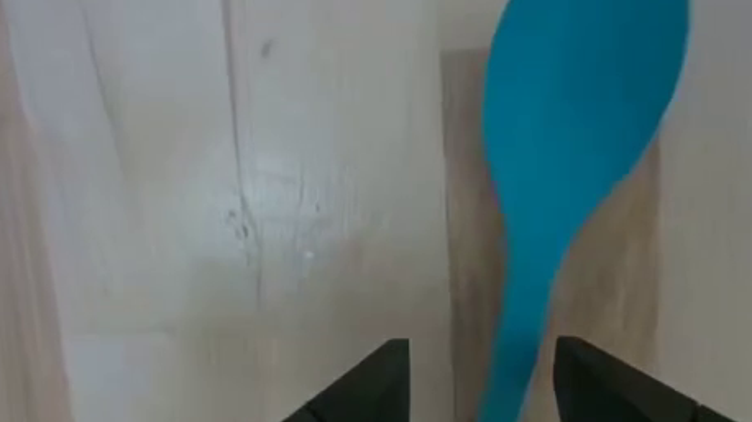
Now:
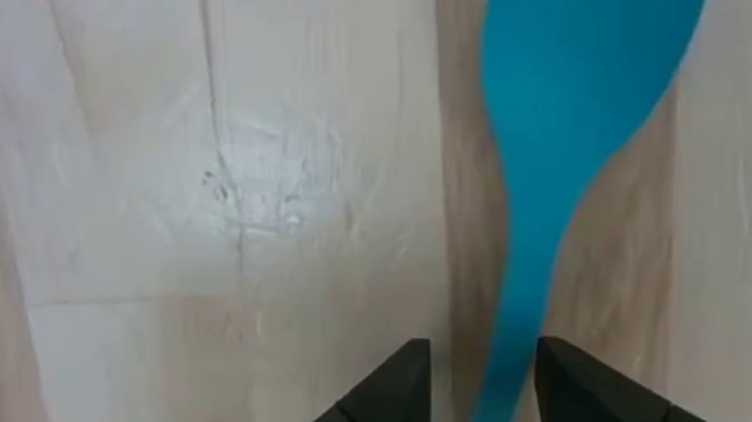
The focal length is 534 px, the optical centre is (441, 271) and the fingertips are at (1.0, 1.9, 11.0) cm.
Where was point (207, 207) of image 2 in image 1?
[229, 245]
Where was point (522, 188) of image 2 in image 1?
[520, 225]
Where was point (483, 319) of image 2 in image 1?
[483, 338]
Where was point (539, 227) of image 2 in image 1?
[535, 259]
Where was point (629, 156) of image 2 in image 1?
[619, 198]
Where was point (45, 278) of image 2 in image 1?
[79, 310]
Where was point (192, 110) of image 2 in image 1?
[218, 157]
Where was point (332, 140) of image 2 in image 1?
[344, 183]
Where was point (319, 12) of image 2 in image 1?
[335, 70]
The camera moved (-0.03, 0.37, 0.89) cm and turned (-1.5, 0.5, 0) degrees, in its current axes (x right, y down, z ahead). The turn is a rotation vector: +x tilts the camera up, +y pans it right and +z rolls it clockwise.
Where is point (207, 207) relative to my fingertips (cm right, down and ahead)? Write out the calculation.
In image 1: (229, 245)
Lens distortion: small
With the camera's turn undone = (229, 245) rotated by (1.5, -0.5, 0) degrees = (223, 231)
Shift in y = 231 - 207 = 24 px
Pixels from centre = 231 - 271 = -40 px
Depth = (focal length * move down - pixels from centre * move ahead) / shift = (534 * 0.37 - (-40) * 0.89) / 24 = (197.58 - (-35.6)) / 24 = 233.18 / 24 = 9.7 cm
Right of the camera = (x - centre x) * depth / focal length = (207 - 441) * 9.7 / 534 = -4.3 cm
Down from the camera = (y - centre y) * depth / focal length = (207 - 271) * 9.7 / 534 = -1.2 cm
From the fingertips = (right, down, depth) - fingertips = (-4.3, -1.2, 9.7) - (1.0, 1.9, 11.0) = (-5.3, -3.1, -1.3) cm
Between the fingers? no
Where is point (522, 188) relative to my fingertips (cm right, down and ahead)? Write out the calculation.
In image 1: (520, 225)
Lens distortion: small
With the camera's turn undone = (520, 225) rotated by (1.5, -0.5, 0) degrees = (515, 211)
Shift in y = 211 - 188 = 23 px
Pixels from centre = 211 - 271 = -60 px
Depth = (focal length * move down - pixels from centre * move ahead) / shift = (534 * 0.37 - (-60) * 0.89) / 23 = (197.58 - (-53.4)) / 23 = 250.98 / 23 = 10.9 cm
Right of the camera = (x - centre x) * depth / focal length = (522 - 441) * 10.9 / 534 = 1.7 cm
Down from the camera = (y - centre y) * depth / focal length = (188 - 271) * 10.9 / 534 = -1.7 cm
From the fingertips = (right, down, depth) - fingertips = (1.7, -1.7, 10.9) - (1.0, 1.9, 11.0) = (0.7, -3.6, -0.1) cm
Between the fingers? no
